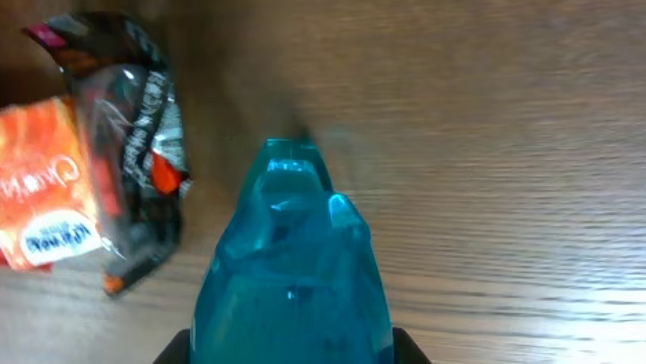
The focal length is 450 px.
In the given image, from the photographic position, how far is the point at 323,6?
7.09 inches

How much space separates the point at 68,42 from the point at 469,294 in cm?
21.1

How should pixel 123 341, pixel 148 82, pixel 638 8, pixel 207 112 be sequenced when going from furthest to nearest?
pixel 123 341 → pixel 207 112 → pixel 148 82 → pixel 638 8

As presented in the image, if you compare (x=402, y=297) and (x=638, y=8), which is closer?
(x=638, y=8)

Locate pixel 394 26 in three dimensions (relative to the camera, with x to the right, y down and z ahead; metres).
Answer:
(0.027, -0.060, 0.177)

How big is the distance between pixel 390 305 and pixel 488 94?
104mm

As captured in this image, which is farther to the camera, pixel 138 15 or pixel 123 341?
pixel 123 341

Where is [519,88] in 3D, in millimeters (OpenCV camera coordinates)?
(73, -35, 174)

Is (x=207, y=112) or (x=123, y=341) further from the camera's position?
(x=123, y=341)

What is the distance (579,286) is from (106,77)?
218 millimetres

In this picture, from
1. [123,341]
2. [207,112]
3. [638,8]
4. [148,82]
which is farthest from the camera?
[123,341]

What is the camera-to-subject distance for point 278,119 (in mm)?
198

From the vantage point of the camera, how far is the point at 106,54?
0.185 metres

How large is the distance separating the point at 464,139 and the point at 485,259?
5.4cm

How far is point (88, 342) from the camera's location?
10.69 inches

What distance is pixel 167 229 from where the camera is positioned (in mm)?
202

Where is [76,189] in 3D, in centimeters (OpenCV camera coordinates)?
(-11.7, 0.4, 20.3)

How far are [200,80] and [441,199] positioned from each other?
0.119 m

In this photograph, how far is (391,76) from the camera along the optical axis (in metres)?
0.182

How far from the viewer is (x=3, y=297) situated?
0.912ft

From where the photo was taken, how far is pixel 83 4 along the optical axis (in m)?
0.202

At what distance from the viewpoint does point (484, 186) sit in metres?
0.188
